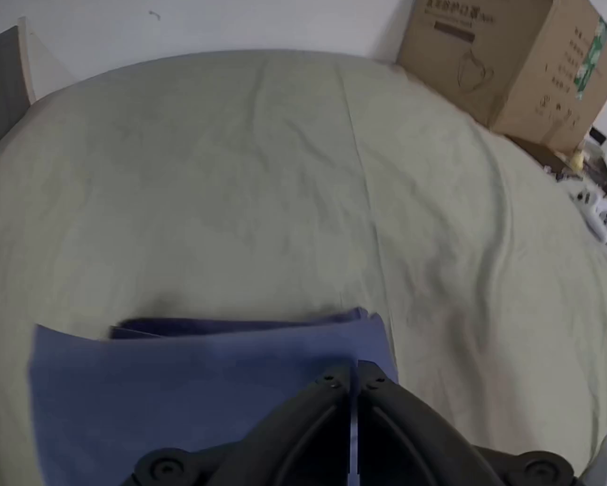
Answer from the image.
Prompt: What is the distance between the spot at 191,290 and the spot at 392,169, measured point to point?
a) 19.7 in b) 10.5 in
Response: b

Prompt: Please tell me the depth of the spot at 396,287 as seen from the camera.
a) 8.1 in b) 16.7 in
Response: a

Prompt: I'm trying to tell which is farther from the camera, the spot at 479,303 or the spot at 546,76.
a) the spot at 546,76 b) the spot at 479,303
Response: a

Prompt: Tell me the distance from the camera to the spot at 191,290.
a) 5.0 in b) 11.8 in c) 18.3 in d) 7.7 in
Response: d

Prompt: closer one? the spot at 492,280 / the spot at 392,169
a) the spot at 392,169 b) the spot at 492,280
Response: b

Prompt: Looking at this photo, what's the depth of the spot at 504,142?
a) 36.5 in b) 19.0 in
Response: b

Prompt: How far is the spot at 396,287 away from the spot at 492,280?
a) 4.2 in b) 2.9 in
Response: a

